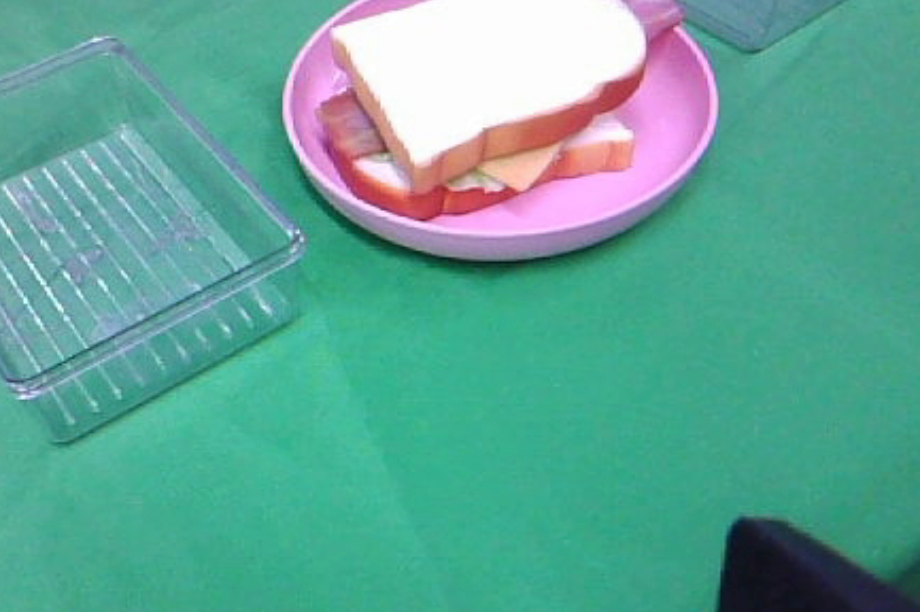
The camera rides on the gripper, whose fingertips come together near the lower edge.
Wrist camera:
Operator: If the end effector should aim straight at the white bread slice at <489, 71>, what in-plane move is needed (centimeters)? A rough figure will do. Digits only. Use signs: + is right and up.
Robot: (8, 1)
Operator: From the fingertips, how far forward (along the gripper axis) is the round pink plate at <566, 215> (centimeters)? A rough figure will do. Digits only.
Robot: 38
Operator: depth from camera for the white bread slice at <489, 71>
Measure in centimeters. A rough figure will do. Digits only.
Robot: 50
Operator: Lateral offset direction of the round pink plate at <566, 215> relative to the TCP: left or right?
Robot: right
